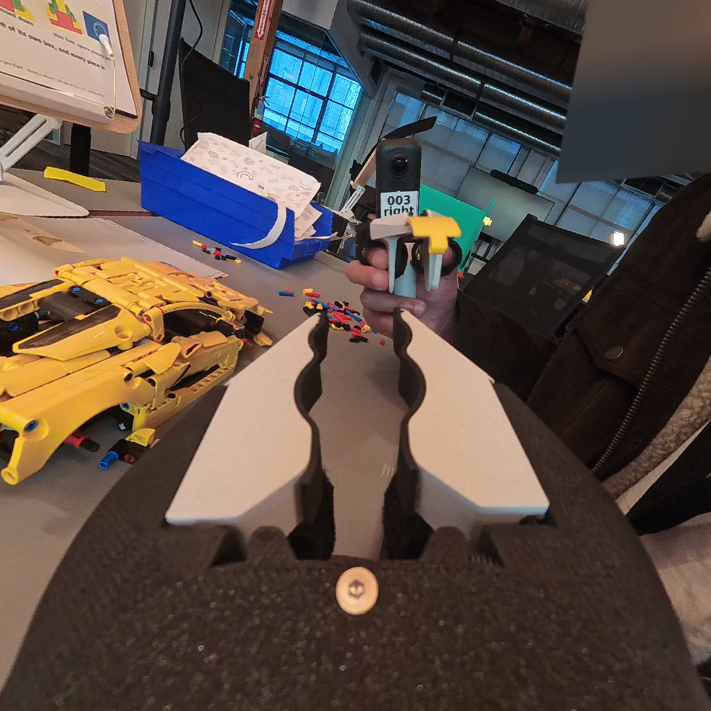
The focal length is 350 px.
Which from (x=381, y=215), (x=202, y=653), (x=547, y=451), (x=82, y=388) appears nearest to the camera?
(x=202, y=653)

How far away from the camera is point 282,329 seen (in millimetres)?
413

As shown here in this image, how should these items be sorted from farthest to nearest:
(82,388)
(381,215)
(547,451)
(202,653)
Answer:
1. (381,215)
2. (82,388)
3. (547,451)
4. (202,653)

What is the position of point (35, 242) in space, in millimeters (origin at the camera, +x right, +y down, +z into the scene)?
(-300, -108, 336)

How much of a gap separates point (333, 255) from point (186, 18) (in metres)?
5.63

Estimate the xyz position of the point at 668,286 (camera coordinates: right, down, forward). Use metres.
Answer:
(0.253, -0.056, 0.274)

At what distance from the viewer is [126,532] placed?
62mm

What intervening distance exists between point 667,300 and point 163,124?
0.90m

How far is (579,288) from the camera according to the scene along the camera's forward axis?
111.0 centimetres

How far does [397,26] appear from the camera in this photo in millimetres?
4656

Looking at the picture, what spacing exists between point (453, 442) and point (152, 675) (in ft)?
0.20

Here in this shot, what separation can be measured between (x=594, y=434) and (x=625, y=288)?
138 mm

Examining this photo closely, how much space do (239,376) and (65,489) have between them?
149 millimetres

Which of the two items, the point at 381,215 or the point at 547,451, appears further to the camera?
the point at 381,215

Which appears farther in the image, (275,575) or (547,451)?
(547,451)

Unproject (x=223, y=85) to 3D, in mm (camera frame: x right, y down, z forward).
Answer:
(-516, -1063, 1361)

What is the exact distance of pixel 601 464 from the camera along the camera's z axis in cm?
26.5

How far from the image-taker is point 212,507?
6.6 cm

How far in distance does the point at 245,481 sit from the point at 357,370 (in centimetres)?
32.4

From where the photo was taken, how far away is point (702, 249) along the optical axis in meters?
0.26

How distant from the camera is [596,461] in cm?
27.3

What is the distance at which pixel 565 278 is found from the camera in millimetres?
1165

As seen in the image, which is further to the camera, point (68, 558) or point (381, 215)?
point (381, 215)
